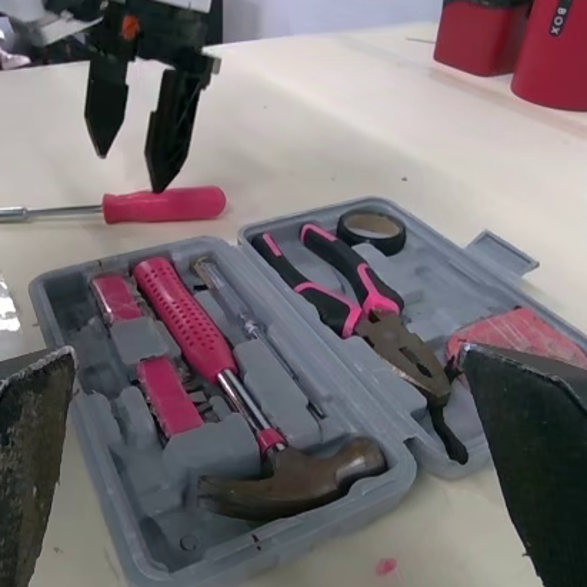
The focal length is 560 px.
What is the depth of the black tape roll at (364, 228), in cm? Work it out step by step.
Actual size ≈ 4.3 cm
Edges: (338, 222), (405, 238)
Size in the image = √((405 − 338)² + (238 − 222)²) = 69 px
Depth = focal length × actual size ÷ size in the image = 560 × 4.3 ÷ 69 = 34.9 cm
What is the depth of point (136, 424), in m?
0.24
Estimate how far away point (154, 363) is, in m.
0.26
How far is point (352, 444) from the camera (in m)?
0.23
